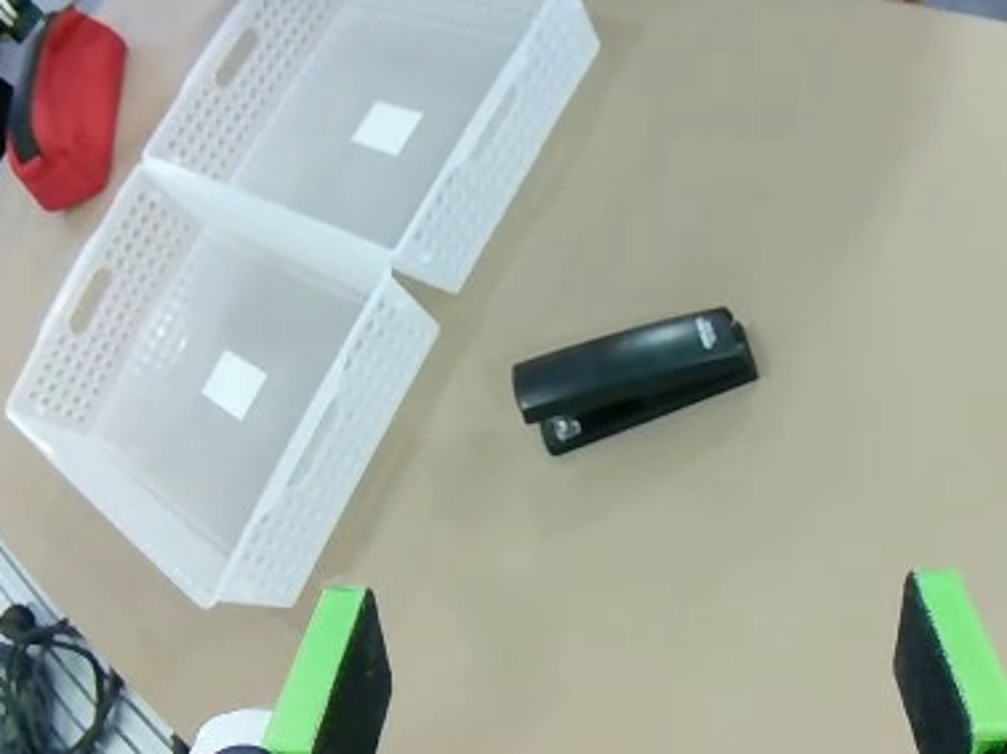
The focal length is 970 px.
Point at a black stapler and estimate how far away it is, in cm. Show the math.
Pixel: (632, 379)
Opposite edges: (524, 414), (747, 336)
Size in pixels = sqrt((747 - 524)^2 + (414 - 336)^2) = 236 px
True size: about 11.5 cm
Distance from the camera = focal length * true size / size in pixels = 970 * 11.5 / 236 = 47.3 cm
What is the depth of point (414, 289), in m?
0.59
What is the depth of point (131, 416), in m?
0.65
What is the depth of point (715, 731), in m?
0.42
